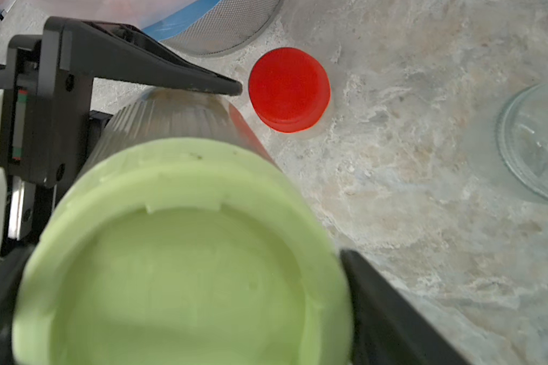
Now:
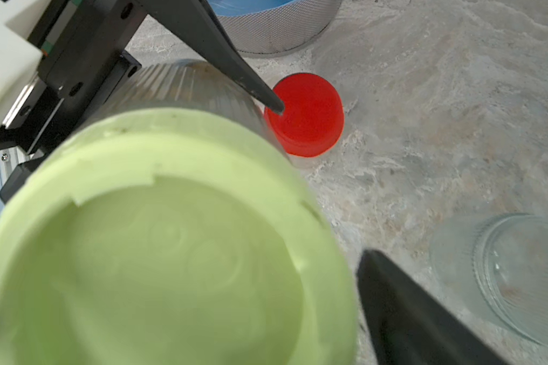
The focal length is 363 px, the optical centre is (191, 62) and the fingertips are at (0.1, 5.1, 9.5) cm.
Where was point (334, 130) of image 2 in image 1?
[321, 90]
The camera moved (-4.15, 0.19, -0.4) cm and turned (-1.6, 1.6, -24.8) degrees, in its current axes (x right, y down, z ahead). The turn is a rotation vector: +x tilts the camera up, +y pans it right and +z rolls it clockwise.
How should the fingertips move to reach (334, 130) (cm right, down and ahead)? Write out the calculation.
In image 1: (321, 90)
Lens distortion: small
With the camera's turn undone = (321, 90) rotated by (1.6, -1.6, 24.8) degrees = (288, 129)
Parallax in x = 288 - 334 = -46 px
Pixels from centre = 288 - 191 = 97 px
Depth = (focal length * move right - pixels from centre * move ahead) / parallax = (363 * (-4.15) - 97 * (-0.4)) / (-46) = (-1506.45 - (-38.8)) / (-46) = -1467.65 / (-46) = 31.9 cm
Right of the camera ~ 12.6 cm
Down from the camera ~ 5.6 cm
From the fingertips = (right, down, depth) - fingertips = (12.6, 5.6, 31.9) - (0.1, 5.1, 9.5) = (12.5, 0.5, 22.4) cm
Is that point where the fingertips would close? no
